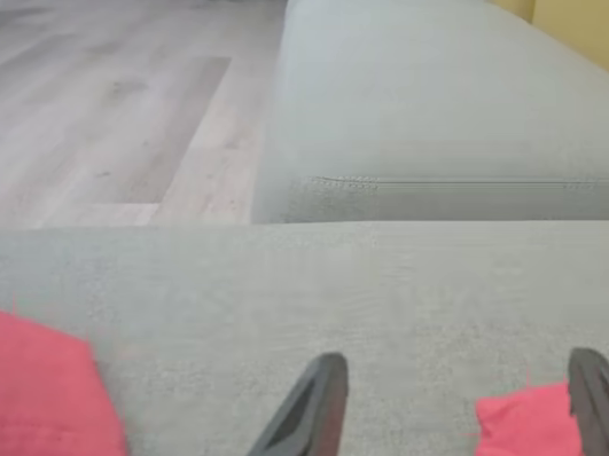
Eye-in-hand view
Question: checking depth order, the spot at [522, 324] or the spot at [442, 116] nearer the camera? Reply in plain English.
Answer: I'd say the spot at [522, 324].

Question: What depth would a depth sensor at the camera report for the spot at [31, 391]? Reply in plain English.
Answer: It's 22.4 cm away.

Question: Straight-line distance, the spot at [31, 391] to the spot at [554, 168]? Reply in plain English.
Answer: Just about 50.5 cm.

Question: Using depth, how far is the spot at [129, 191] from the spot at [522, 324]? Reply in plain English.
Answer: Estimated: 117.8 cm.

Question: What's the distance between the spot at [469, 270] and the spot at [442, 116]? Reply in plain English.
Answer: Somewhere around 35.0 cm.

Question: Say the depth of the spot at [129, 191]. Reply in plain English.
Answer: The spot at [129, 191] sits about 134.6 cm away.

